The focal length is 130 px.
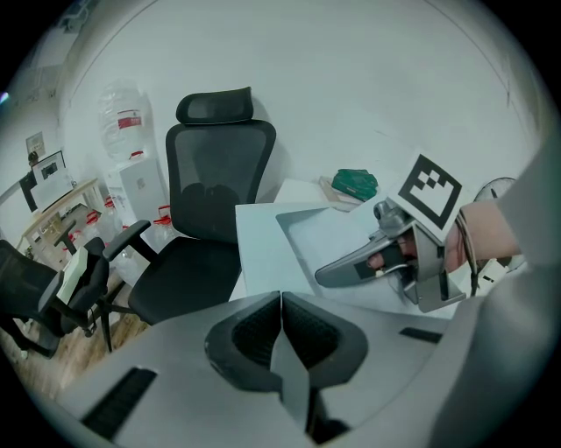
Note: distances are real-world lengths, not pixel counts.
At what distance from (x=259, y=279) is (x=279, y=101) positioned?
26.47 inches

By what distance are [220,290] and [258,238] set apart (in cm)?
43.5

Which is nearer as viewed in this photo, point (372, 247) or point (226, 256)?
point (372, 247)

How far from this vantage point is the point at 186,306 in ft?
1.240

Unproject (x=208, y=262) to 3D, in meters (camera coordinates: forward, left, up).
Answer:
(0.552, 0.334, -0.178)

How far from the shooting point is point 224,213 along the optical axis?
1.947ft

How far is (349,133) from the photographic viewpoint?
1.594 ft

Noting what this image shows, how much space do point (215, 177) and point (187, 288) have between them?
1.591 feet

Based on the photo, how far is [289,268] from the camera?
14.1cm

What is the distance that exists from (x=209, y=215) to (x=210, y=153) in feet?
0.946

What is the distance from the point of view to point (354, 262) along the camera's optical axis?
12.6 cm

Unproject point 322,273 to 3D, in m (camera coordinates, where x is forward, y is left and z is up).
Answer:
(0.153, -0.050, -0.060)

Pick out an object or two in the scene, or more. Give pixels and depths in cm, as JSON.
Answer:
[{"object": "folder", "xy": [263, 246], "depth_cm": 15.6}]

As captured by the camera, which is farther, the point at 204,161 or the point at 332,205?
the point at 204,161

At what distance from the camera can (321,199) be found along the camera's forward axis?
0.460 m

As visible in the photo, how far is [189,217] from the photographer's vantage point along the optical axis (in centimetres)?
59.8

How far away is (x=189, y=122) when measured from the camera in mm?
440

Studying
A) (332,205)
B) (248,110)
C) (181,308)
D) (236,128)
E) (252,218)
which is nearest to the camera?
(252,218)
